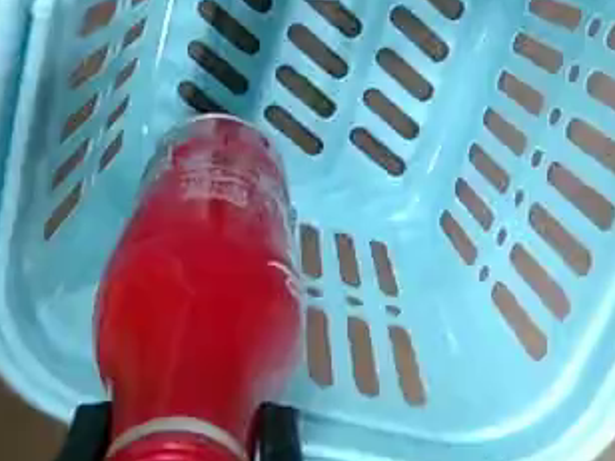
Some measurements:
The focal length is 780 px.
From the camera's point of view, is the surface at column 106, row 454 more than 0.08 m away? Answer yes or no.

yes

From the camera's point of view, is the surface at column 332, row 268 more than 0.6 m away? Answer yes or no.

no

From the camera's point of view, is the surface at column 26, row 202 more than 0.37 m away? Answer yes or no.

no

From the camera's point of view, is the surface at column 164, row 74 more than 0.7 m away? Answer yes or no.

no

From the camera's point of view, is the surface at column 514, row 242 more than 0.5 m away? Answer yes or no.

no

